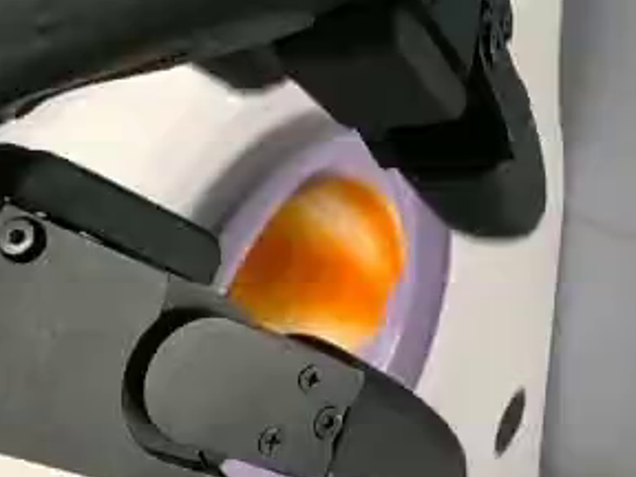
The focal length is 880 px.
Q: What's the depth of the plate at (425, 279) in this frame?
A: 443 millimeters
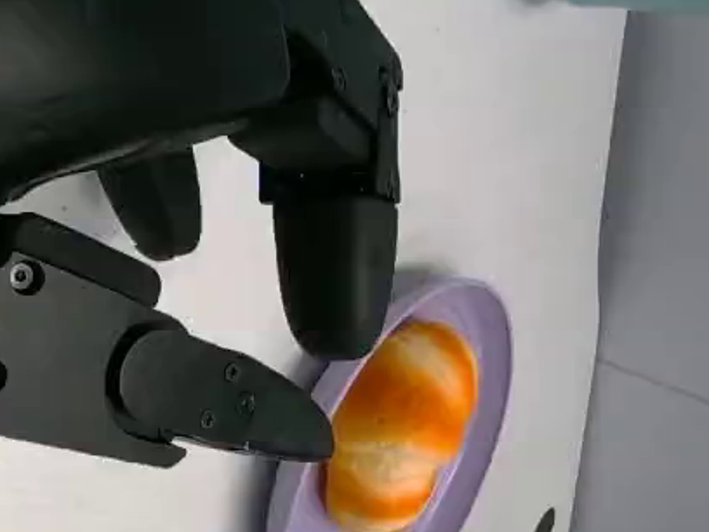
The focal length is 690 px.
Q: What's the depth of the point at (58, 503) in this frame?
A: 203 millimeters
